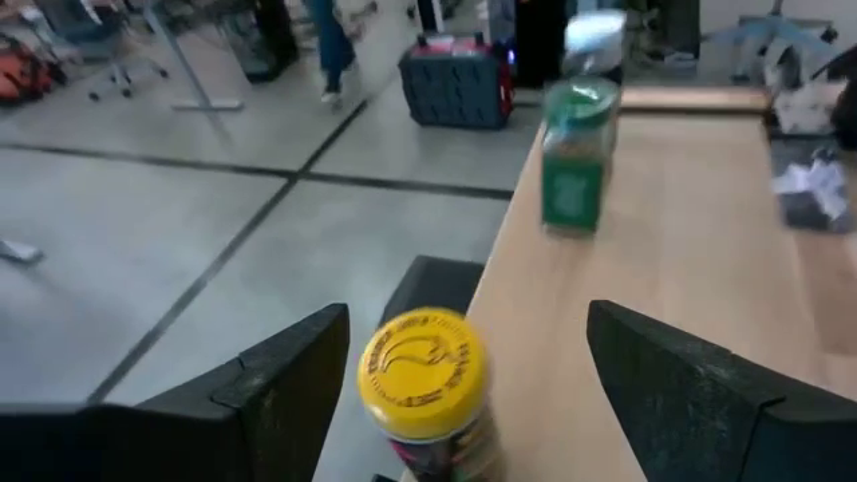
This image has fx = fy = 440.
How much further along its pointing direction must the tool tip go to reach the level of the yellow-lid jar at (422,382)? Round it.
3 cm
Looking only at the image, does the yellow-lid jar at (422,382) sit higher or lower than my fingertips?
lower
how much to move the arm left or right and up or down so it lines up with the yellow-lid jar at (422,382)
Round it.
1 cm to the left / 4 cm down
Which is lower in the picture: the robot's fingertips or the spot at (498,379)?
the spot at (498,379)
